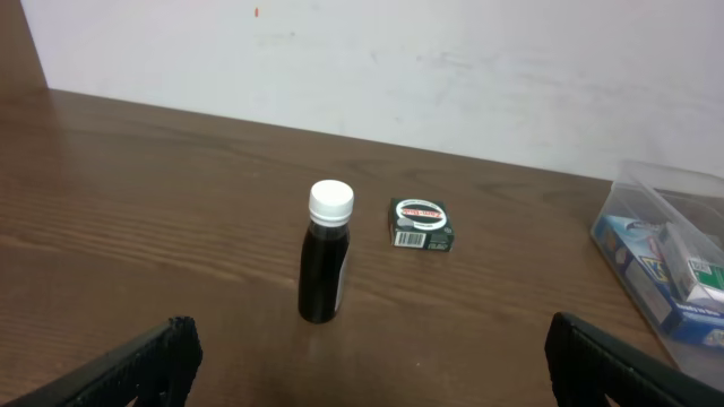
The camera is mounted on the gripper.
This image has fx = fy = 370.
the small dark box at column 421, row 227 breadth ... 7 cm
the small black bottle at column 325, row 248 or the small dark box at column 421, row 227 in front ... the small black bottle
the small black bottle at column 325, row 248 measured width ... 3 cm
